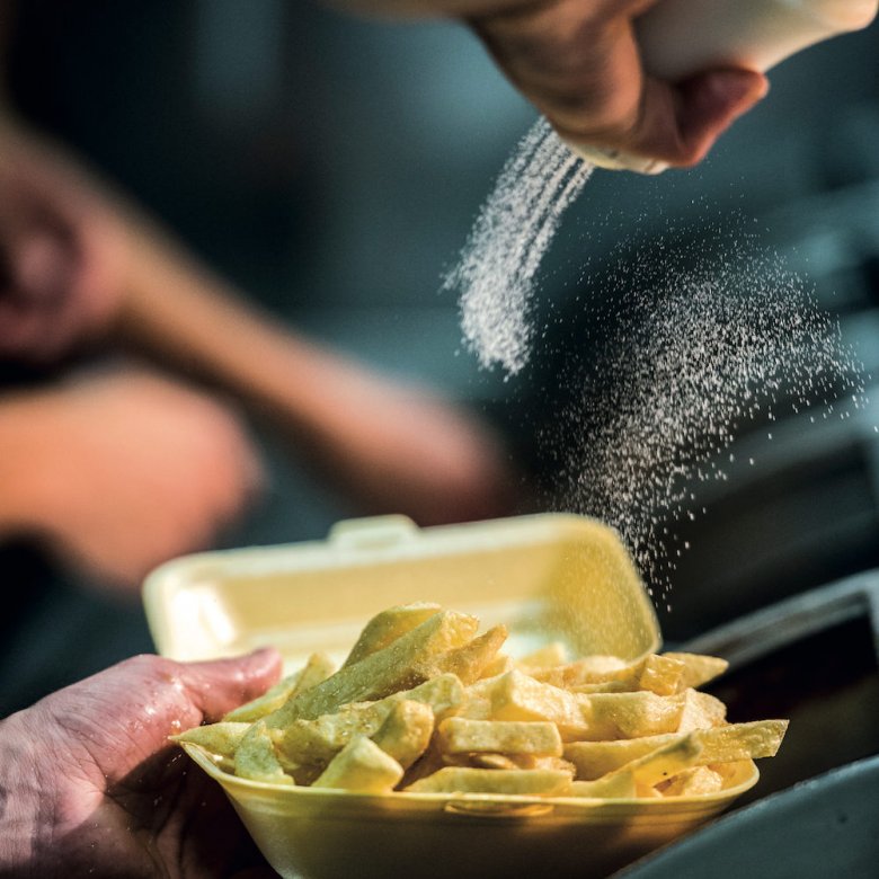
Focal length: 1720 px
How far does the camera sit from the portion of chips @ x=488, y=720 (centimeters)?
49.7 cm
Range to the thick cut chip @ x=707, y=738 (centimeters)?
49.9 cm
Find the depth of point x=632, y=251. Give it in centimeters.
54.5 cm
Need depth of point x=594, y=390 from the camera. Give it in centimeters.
55.9 cm
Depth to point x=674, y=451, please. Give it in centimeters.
55.6 cm
